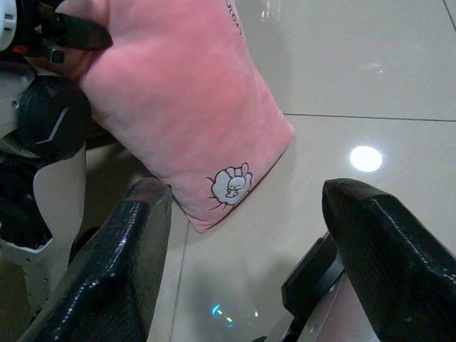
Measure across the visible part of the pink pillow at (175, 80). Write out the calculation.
Real size: about 21.5 cm
Opposite edges: (115, 136), (240, 21)
Apparent size = sqrt((240 - 115)^2 + (136 - 21)^2) = 170 px
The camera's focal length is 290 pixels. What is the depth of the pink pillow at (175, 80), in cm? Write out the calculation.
Distance = focal length * real size / apparent size = 290 * 21.5 / 170 = 36.7 cm
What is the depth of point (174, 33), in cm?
31.1
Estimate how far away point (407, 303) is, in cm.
6.1
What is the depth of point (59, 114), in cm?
28.3
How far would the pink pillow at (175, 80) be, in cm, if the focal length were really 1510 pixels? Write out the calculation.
Distance = focal length * real size / apparent size = 1510 * 21.5 / 170 = 191.0 cm
